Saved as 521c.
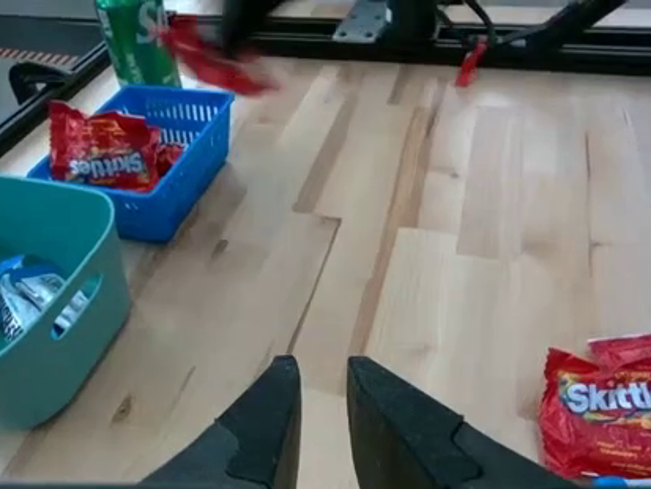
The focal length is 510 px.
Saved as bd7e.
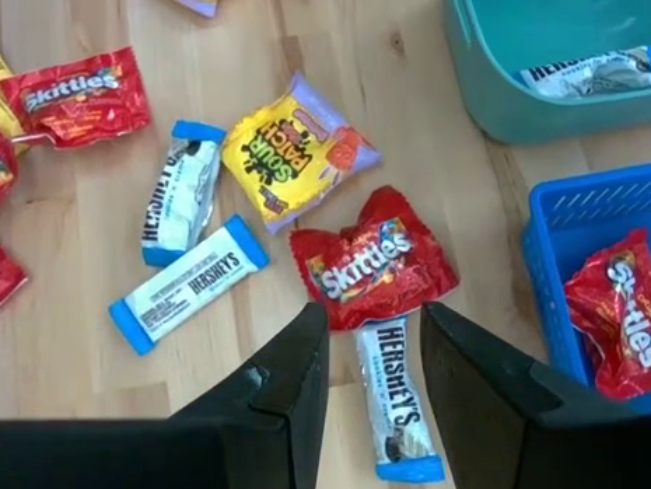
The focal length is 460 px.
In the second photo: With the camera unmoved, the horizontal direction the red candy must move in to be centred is left.
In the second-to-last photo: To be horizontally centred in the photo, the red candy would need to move left.
